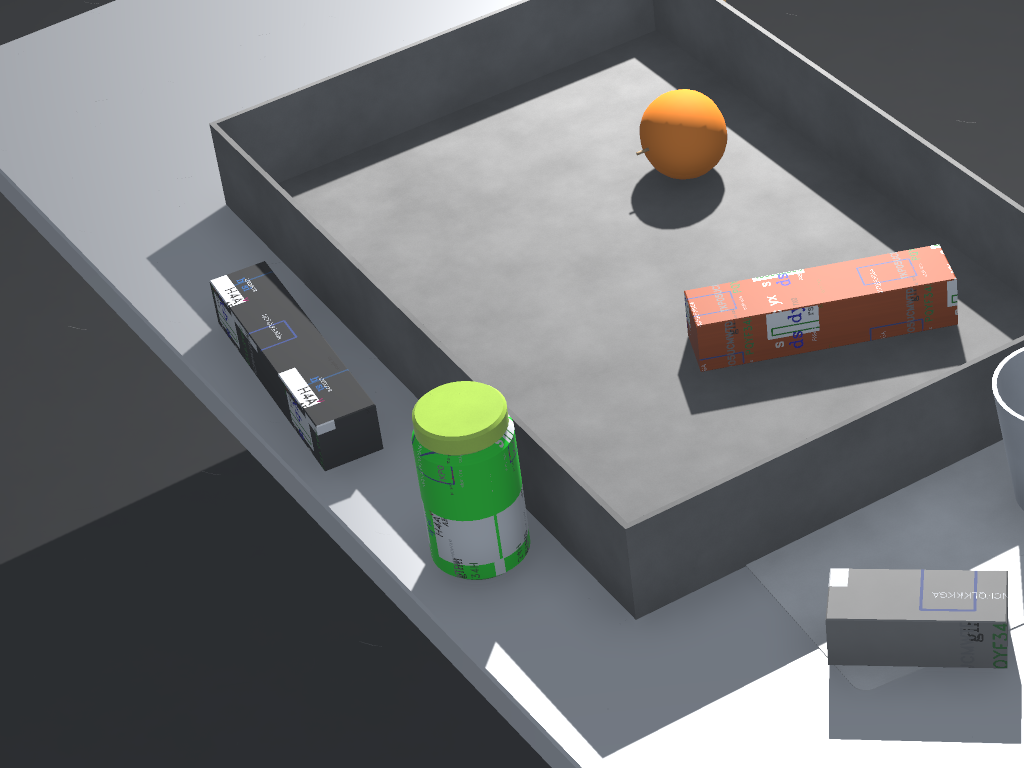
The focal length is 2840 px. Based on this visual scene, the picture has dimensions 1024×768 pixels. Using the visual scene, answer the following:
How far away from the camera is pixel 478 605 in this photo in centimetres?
180.6

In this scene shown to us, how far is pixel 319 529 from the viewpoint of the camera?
285.3 cm

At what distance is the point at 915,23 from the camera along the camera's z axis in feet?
11.47

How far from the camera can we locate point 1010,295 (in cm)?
199.8

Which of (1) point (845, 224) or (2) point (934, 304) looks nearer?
(2) point (934, 304)

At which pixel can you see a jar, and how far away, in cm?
(470,480), 176.8 cm

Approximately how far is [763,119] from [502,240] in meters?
0.24

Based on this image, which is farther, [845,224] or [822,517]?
[845,224]

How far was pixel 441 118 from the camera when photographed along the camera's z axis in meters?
2.27

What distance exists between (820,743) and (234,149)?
0.72 meters

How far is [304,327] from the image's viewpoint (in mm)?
2000

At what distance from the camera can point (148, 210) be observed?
221.6cm

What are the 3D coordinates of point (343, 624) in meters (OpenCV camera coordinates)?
(-0.163, 0.232, 2.736)

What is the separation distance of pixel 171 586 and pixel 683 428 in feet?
3.32

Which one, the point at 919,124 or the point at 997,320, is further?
the point at 919,124

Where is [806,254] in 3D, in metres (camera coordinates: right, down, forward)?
(0.214, -0.094, 2.065)

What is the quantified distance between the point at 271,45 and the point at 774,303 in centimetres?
63.1

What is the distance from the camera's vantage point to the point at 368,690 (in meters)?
2.66
